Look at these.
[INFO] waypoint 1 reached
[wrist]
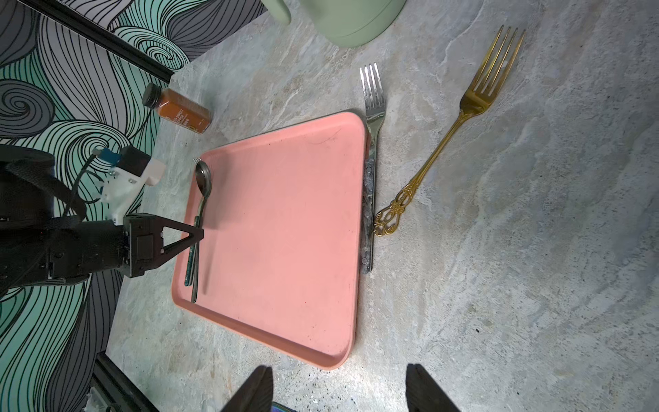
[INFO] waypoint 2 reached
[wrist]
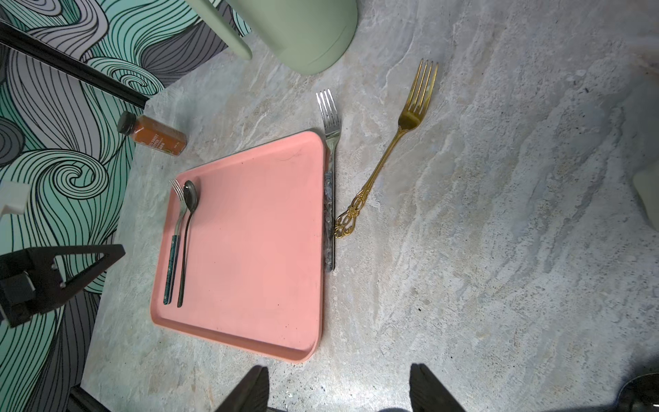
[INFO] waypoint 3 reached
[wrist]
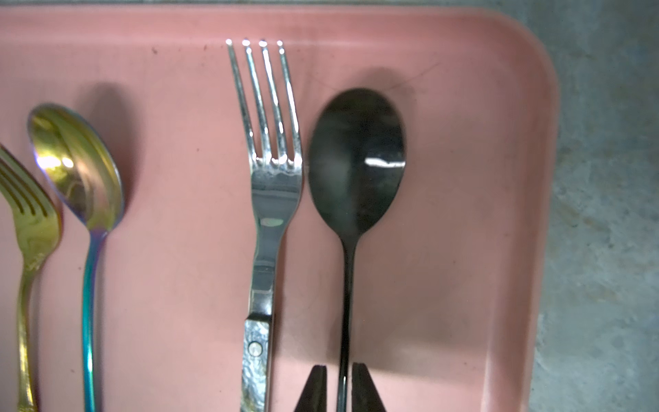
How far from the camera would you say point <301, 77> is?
0.092 meters
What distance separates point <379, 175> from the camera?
0.088 meters
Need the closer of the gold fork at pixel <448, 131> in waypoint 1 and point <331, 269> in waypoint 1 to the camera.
the gold fork at pixel <448, 131> in waypoint 1
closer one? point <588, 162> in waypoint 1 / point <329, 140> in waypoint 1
point <588, 162> in waypoint 1
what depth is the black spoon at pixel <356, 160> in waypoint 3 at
0.087 meters
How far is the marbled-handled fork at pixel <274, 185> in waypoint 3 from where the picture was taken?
0.094 meters
